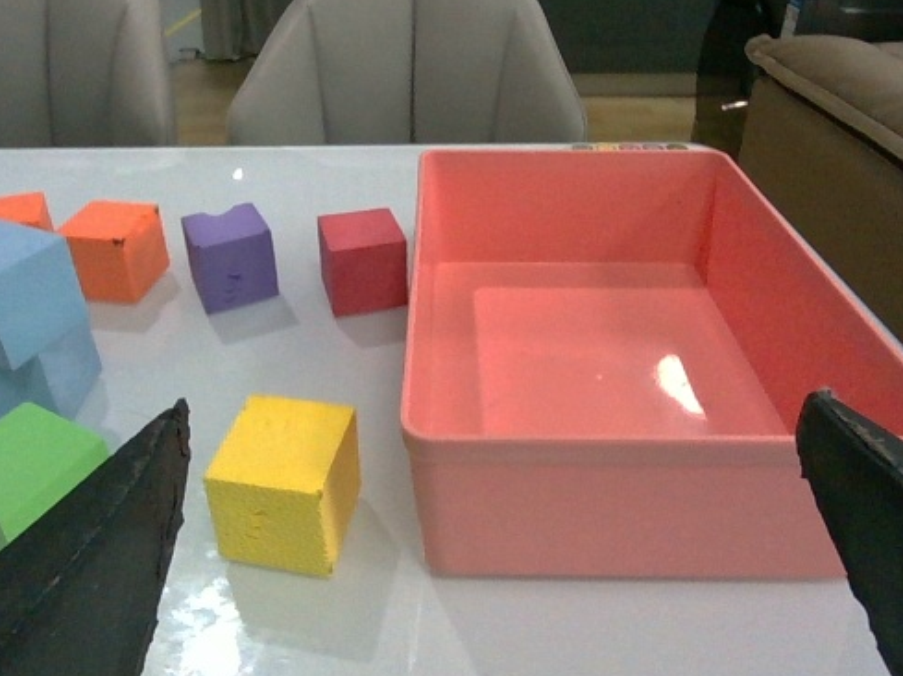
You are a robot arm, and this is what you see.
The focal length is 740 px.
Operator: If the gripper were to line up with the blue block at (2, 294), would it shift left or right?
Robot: Left
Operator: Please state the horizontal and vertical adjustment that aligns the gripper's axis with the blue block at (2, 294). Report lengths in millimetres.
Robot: 234 millimetres to the left, then 157 millimetres down
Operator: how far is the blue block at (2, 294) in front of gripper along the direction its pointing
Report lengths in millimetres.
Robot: 268 millimetres
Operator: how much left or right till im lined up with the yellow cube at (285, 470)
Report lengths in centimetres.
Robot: 7 centimetres to the left
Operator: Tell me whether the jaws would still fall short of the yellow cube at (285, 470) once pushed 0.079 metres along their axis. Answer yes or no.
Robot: Yes
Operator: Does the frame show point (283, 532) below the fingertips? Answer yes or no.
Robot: Yes
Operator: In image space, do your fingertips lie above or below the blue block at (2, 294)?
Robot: Below
